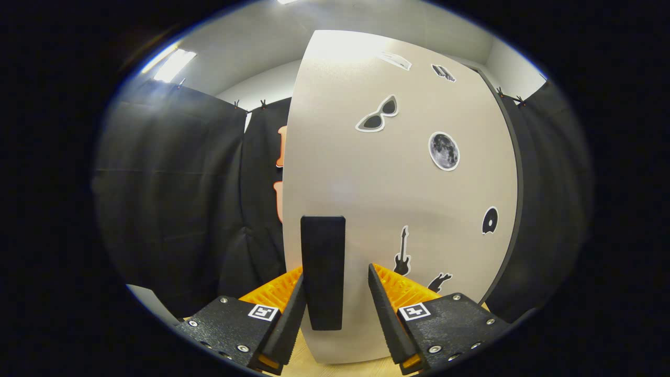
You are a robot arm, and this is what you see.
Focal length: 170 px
Give the 3D distance separating the point at (x=264, y=79) and the point at (x=264, y=187).
[A] 0.190 m
[B] 1.469 m
[C] 0.376 m
[D] 0.743 m
=> B
Where along the depth axis is the point at (x=264, y=79), counting from the camera?
[A] 0.841 m
[B] 1.331 m
=> B
If I'm looking through this camera, how far away is the point at (x=241, y=204)?
[A] 2.497 m
[B] 1.155 m
=> B
please estimate depth for the point at (x=267, y=222)
[A] 1.075 m
[B] 0.594 m
[C] 0.329 m
=> A
How far into the scene is the point at (x=227, y=209), counting from the camera?
[A] 1.069 m
[B] 1.685 m
=> A
